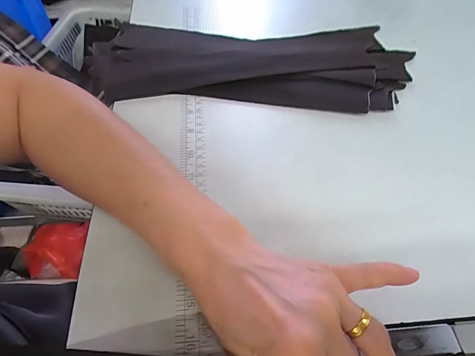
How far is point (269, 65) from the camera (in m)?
0.359
